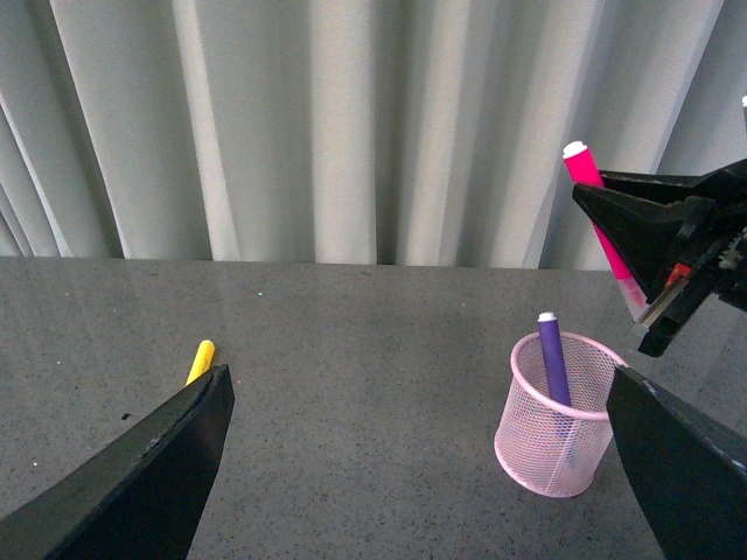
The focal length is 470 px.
Is the pink pen beyond where the jaws end up after a 0.1 m advance along their pointing direction?
A. No
B. Yes
Answer:
B
distance left right from fingers to the pink pen?
A. 0.107 m left
B. 0.107 m right
Answer:
B
What's the end-effector-frame vertical offset between the gripper's line and the pink pen, in meters?
Answer:
0.002 m up
